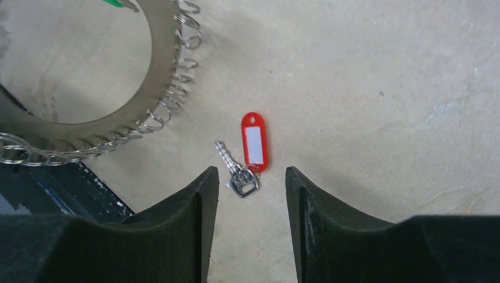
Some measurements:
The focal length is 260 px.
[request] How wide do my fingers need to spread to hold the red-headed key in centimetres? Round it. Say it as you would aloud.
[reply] two centimetres
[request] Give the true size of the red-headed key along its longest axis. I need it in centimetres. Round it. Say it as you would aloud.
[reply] five centimetres
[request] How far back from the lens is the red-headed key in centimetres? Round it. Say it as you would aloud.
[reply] twenty-one centimetres
